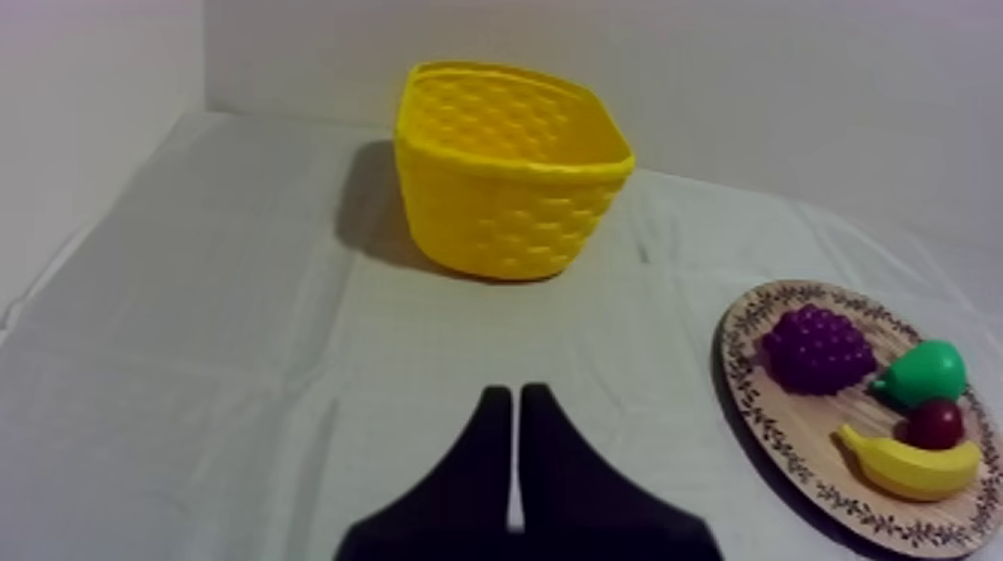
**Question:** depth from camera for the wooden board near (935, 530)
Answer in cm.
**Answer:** 31.1 cm

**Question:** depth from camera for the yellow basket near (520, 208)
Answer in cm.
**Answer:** 41.9 cm

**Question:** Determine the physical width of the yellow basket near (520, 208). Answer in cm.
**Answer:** 16.9 cm

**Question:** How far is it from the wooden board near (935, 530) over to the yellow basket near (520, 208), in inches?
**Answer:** 16.0 in

